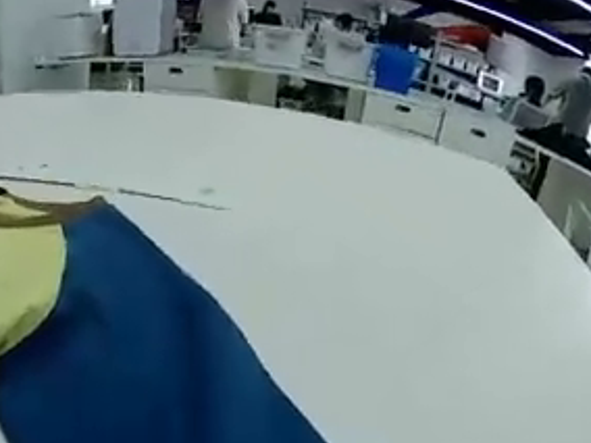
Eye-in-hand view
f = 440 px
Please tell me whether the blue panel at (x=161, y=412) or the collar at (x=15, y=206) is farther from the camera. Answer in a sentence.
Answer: Of the two, the blue panel at (x=161, y=412) and the collar at (x=15, y=206), the farther is the collar.
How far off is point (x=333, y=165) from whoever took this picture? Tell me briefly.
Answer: The distance between the lens and point (x=333, y=165) is 597 millimetres.
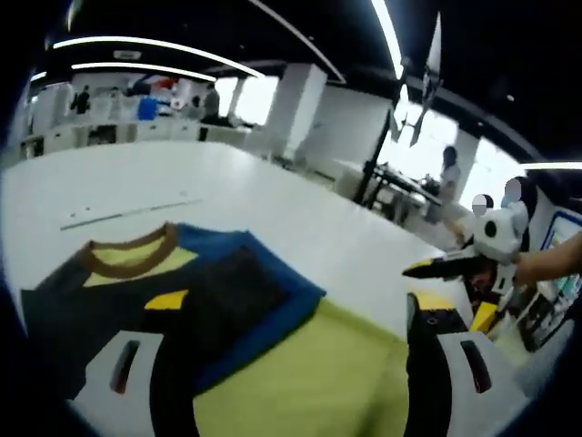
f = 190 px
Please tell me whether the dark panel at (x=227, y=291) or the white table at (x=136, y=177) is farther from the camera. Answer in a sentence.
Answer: Of the two, the dark panel at (x=227, y=291) and the white table at (x=136, y=177), the farther is the white table.
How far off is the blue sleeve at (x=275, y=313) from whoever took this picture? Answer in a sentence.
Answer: The distance between the lens and the blue sleeve at (x=275, y=313) is 165 millimetres.
